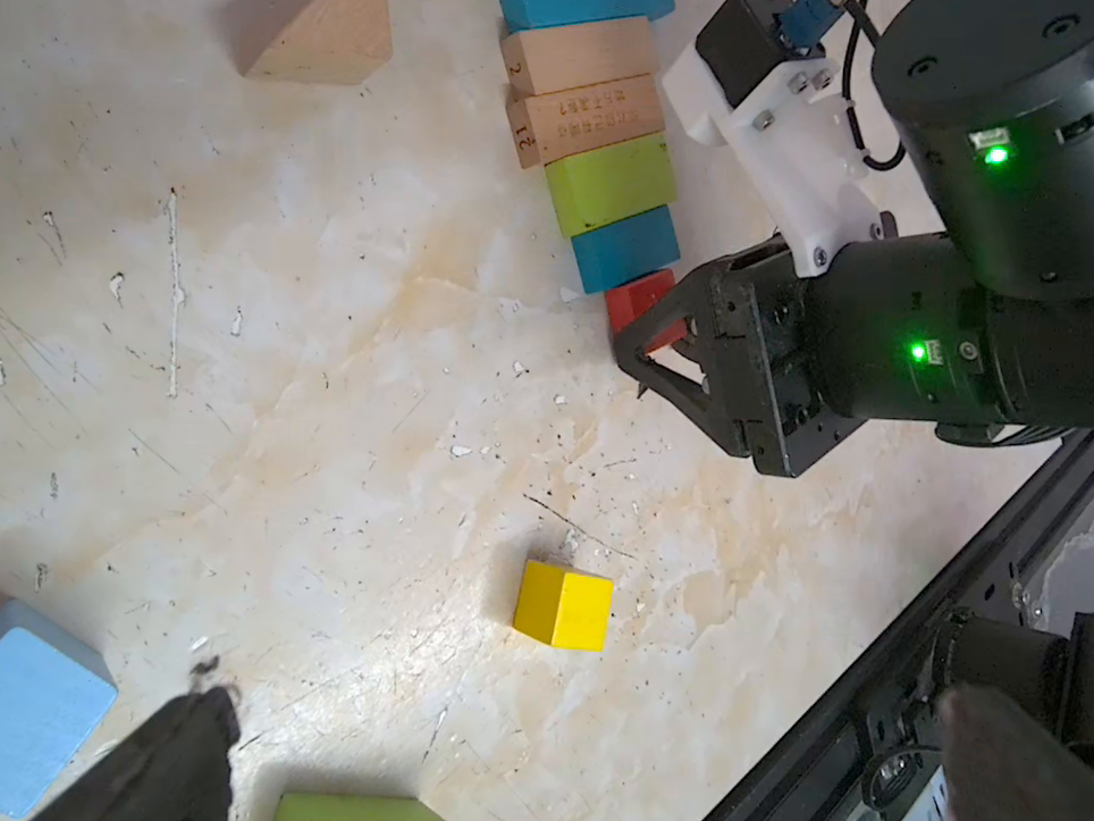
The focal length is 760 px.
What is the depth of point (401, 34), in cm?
28.3
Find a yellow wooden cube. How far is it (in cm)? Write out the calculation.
Pixel: (562, 612)
Opposite edges: (518, 597), (607, 617)
Span in pixels = sqrt((607 - 518)**2 + (617 - 597)**2) = 91 px
Real span ~ 3.4 cm
Distance from the camera = focal length * real span / span in pixels = 760 * 3.4 / 91 = 28.4 cm
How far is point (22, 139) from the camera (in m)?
0.208
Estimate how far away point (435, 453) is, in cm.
27.8
